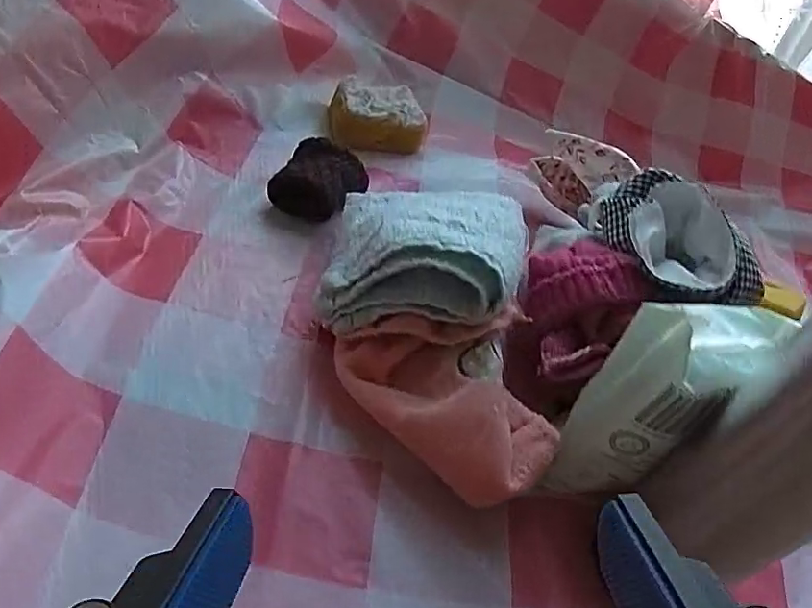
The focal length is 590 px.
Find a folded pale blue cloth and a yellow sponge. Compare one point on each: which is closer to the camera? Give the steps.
Folded pale blue cloth: pixel (425, 248), depth ~ 23.6 cm
Yellow sponge: pixel (379, 115), depth ~ 38.4 cm
Comparison: 23.6 < 38.4
Answer: folded pale blue cloth
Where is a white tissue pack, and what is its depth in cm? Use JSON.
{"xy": [655, 421], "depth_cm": 20.1}
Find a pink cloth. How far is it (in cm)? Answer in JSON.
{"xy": [454, 421], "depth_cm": 22.8}
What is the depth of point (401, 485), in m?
0.24
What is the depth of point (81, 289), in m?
0.23
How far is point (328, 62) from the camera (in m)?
0.41
